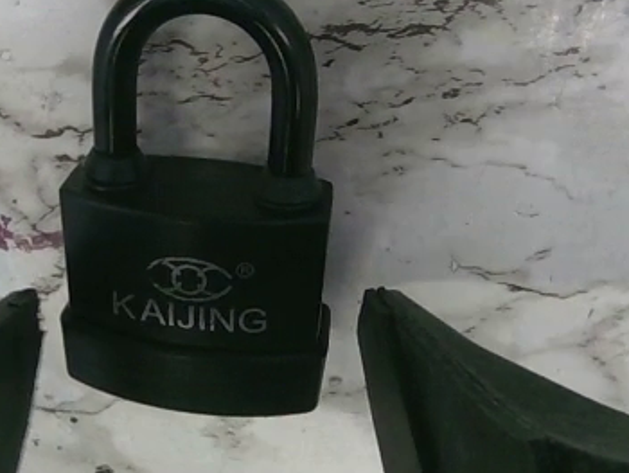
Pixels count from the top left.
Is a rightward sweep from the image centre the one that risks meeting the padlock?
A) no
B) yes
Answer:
A) no
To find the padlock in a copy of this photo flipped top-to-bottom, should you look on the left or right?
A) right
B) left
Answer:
B) left
